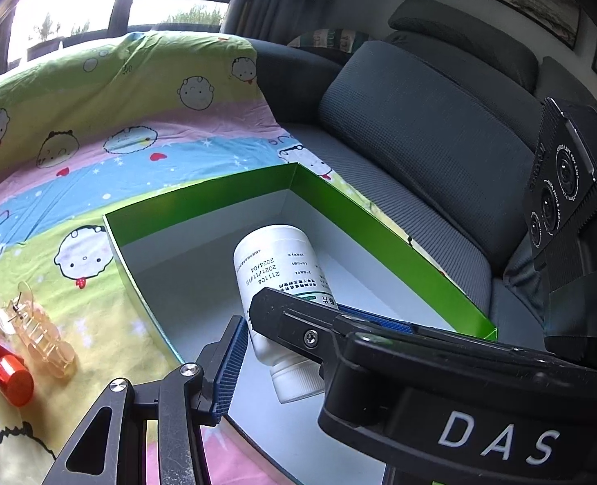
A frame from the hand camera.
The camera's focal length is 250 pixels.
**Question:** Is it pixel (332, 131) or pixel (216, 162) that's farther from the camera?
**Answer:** pixel (332, 131)

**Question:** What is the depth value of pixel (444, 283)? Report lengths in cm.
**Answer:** around 19.9cm

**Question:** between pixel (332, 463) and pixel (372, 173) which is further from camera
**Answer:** pixel (372, 173)

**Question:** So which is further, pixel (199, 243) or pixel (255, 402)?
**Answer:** pixel (199, 243)

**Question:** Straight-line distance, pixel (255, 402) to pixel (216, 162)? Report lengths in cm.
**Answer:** around 32.3cm

